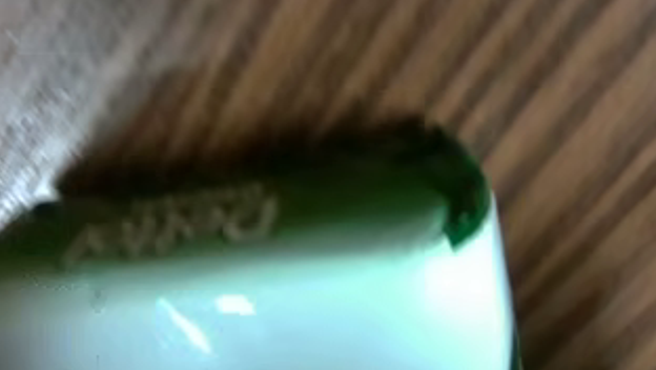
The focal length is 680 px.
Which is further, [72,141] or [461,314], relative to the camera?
[72,141]

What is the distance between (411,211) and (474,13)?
2.4 centimetres

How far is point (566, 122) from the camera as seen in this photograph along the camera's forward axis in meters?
0.071

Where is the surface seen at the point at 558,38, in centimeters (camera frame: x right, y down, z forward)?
(2.3, -1.5, 6.7)

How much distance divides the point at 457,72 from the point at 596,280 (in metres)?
0.031

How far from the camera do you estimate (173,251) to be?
63 mm

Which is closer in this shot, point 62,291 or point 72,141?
point 62,291

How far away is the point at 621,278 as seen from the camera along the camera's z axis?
0.079m

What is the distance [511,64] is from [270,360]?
0.038 metres

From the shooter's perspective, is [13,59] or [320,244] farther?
[13,59]

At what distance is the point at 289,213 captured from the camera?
63mm

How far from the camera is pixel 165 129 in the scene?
81mm

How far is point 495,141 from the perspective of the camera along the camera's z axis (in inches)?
2.91

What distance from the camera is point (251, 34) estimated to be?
0.074 metres

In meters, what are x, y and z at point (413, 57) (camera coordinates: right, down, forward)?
(0.009, -0.013, 0.071)

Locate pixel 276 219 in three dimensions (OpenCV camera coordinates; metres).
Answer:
(-0.004, 0.003, 0.063)

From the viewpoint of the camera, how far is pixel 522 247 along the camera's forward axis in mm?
79

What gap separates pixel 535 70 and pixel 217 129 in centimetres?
3.6

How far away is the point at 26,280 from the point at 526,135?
51mm

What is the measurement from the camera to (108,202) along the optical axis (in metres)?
0.081
